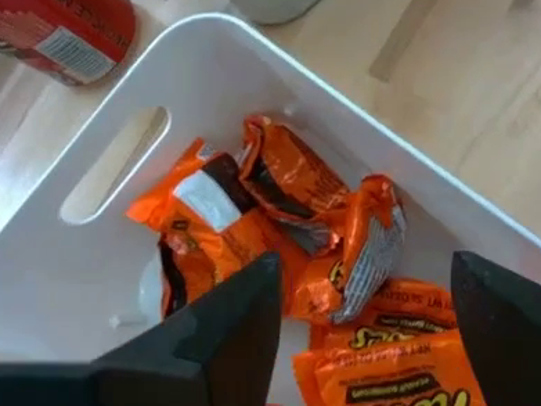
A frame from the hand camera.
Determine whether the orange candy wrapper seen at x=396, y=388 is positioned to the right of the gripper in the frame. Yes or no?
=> yes
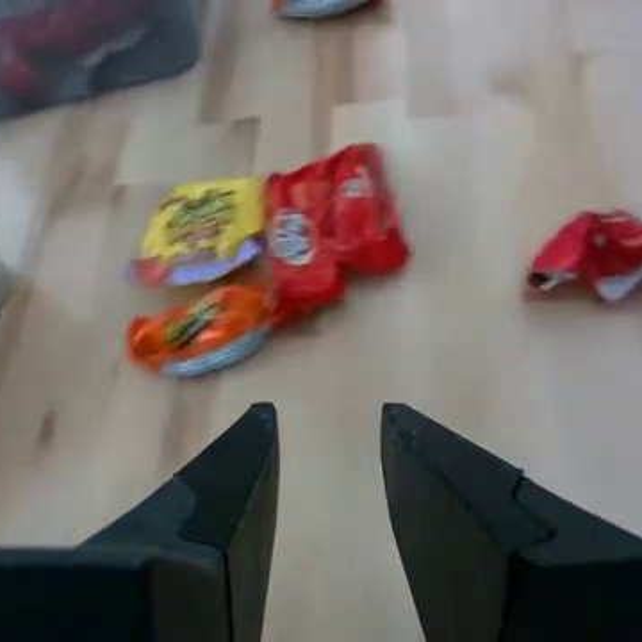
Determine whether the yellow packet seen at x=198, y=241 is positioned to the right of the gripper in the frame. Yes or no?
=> no
